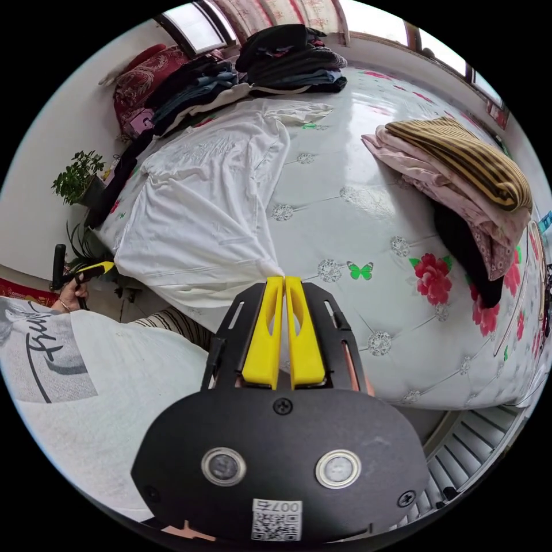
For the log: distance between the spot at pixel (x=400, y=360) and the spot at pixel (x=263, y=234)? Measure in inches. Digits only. 10.6
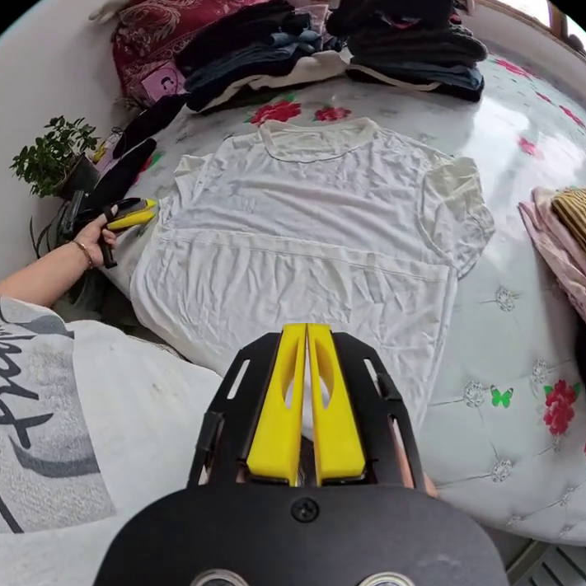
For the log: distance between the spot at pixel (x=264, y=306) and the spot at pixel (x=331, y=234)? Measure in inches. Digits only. 5.6
